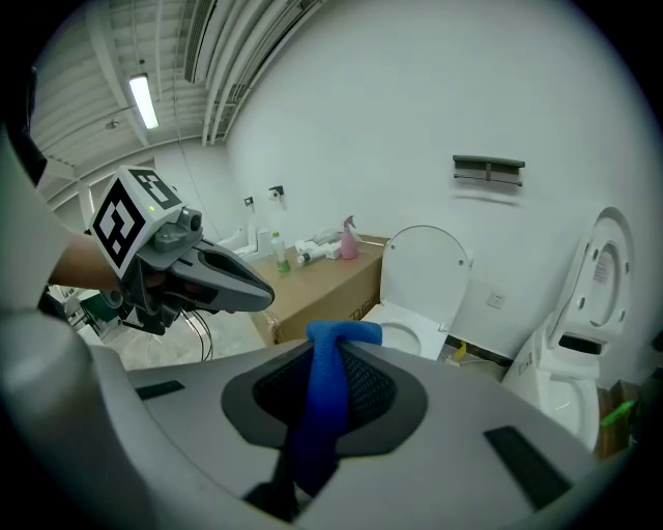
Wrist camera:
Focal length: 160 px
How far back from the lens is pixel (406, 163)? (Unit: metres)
0.674 metres
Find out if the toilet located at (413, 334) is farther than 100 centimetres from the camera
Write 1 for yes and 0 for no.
0
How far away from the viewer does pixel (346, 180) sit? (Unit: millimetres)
974 millimetres
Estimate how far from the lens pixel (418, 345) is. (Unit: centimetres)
60.7 centimetres
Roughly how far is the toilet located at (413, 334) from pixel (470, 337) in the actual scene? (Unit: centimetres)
51.7 centimetres
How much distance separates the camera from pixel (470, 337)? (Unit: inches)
28.5 inches
